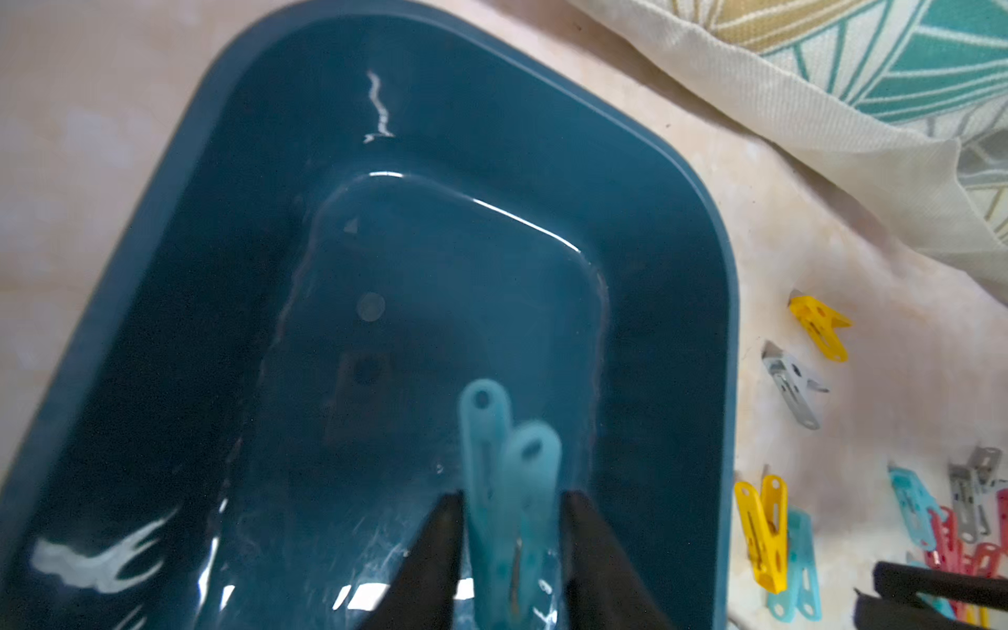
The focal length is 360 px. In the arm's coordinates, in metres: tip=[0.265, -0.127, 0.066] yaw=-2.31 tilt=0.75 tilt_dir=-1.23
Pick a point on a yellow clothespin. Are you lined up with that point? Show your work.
Yellow clothespin: at (761, 508)
Where the gripper would land if it went straight down: (457, 468)
Gap right in the image ≈ 0.172 m
Gap up in the image ≈ -0.033 m
Image right, in the arm's axes = (cos(yaw), sin(yaw)) = (cos(-2.31), sin(-2.31)) = (-0.674, -0.739)
Image up, in the arm's axes = (-sin(yaw), cos(yaw)) = (0.739, -0.674)
Move = gap right × image right + gap up × image up = 0.172 × (-0.674, -0.739) + (-0.033) × (0.739, -0.674) = (-0.140, -0.105) m
New position = tip + move = (0.265, -0.127) + (-0.140, -0.105) = (0.125, -0.232) m
Distance to move = √((-0.140)² + (-0.105)²) = 0.175 m
Lined up (within 0.02 m)? 0.175 ≥ 0.02, so no
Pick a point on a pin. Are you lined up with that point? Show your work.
Pin: at (799, 598)
Where the gripper would land if it went straight down: (457, 468)
Gap right in the image ≈ 0.212 m
Gap up in the image ≈ -0.087 m
Image right, in the arm's axes = (cos(yaw), sin(yaw)) = (cos(-2.31), sin(-2.31)) = (-0.674, -0.739)
Image up, in the arm's axes = (-sin(yaw), cos(yaw)) = (0.739, -0.674)
Move = gap right × image right + gap up × image up = 0.212 × (-0.674, -0.739) + (-0.087) × (0.739, -0.674) = (-0.207, -0.098) m
New position = tip + move = (0.265, -0.127) + (-0.207, -0.098) = (0.058, -0.225) m
Distance to move = √((-0.207)² + (-0.098)²) = 0.229 m
Lined up (within 0.02 m)? 0.229 ≥ 0.02, so no
